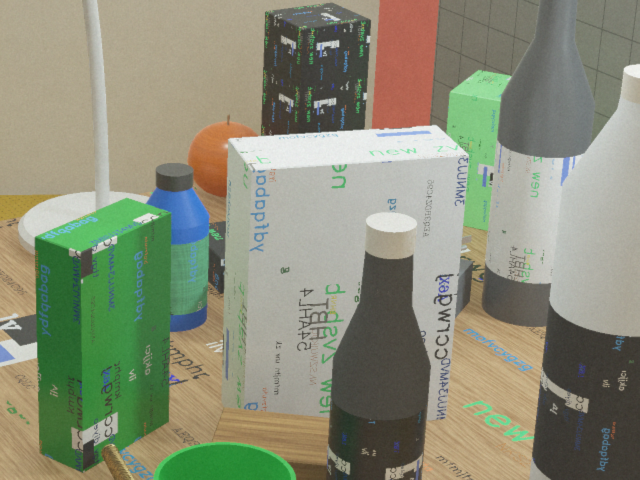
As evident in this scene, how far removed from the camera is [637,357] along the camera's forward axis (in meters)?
1.03

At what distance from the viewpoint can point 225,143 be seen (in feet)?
5.17

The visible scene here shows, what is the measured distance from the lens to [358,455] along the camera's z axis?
1.01 meters

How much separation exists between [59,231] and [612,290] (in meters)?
0.36

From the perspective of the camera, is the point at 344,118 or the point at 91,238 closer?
the point at 91,238

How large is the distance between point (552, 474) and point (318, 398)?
7.53 inches

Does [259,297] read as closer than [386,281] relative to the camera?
No

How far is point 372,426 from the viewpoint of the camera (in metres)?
1.00

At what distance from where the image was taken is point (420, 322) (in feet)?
3.92

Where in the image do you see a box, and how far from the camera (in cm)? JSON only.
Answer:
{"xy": [103, 331], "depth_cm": 111.7}

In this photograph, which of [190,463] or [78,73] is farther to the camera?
[78,73]

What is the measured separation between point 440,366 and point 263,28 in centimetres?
263.8

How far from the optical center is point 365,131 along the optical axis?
1.18 metres

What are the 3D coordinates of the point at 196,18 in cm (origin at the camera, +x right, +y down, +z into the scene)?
(-27.8, -49.9, 374.9)

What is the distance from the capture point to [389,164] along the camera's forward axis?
44.68 inches

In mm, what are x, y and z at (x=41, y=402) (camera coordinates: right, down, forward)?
(-191, 112, 1143)

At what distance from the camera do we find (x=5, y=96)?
376.2 centimetres

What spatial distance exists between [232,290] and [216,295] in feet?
0.76
